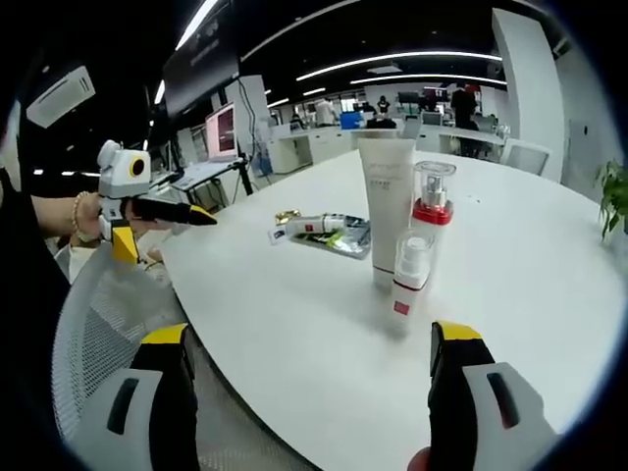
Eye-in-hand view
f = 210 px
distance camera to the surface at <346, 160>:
94.5 cm.
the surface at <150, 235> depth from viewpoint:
117.6 cm.
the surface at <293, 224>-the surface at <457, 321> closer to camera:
The surface at <457, 321>.
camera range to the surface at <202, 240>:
50.4 cm.
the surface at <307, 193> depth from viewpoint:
63.6 cm.
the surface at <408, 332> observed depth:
19.9 cm.
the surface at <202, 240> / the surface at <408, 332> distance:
51.4 cm.
